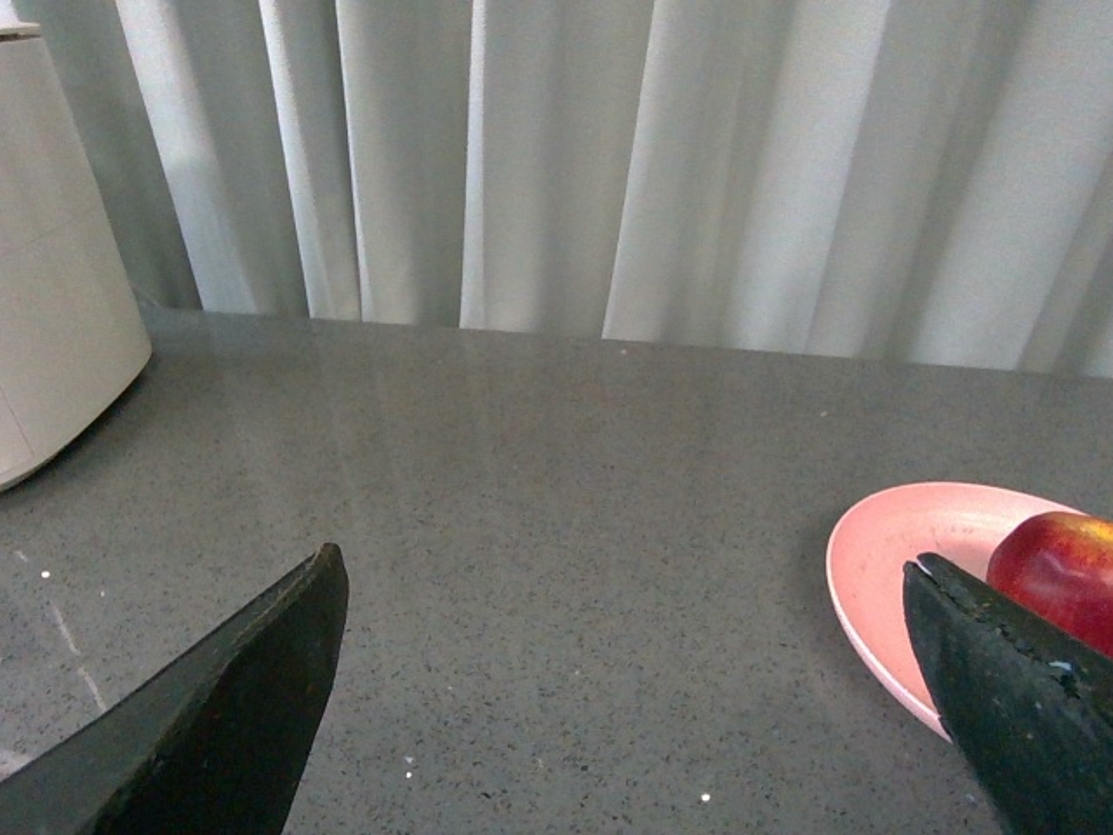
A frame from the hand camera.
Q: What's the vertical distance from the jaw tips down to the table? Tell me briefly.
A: The drop is 0.235 m.
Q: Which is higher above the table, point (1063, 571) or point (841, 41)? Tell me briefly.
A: It's point (841, 41).
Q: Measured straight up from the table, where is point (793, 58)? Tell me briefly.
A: Its height is 0.271 m.
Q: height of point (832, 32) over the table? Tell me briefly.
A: It's 0.291 m up.
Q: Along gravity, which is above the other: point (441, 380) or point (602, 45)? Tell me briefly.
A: It's point (602, 45).
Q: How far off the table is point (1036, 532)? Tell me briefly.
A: It's 0.065 m up.
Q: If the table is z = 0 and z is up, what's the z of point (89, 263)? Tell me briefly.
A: Its height is 0.133 m.
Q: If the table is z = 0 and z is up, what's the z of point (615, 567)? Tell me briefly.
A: Its height is 0.000 m.
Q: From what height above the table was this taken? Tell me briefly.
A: The camera is at 0.306 m.
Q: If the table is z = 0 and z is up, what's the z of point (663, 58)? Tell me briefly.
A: It's 0.272 m up.
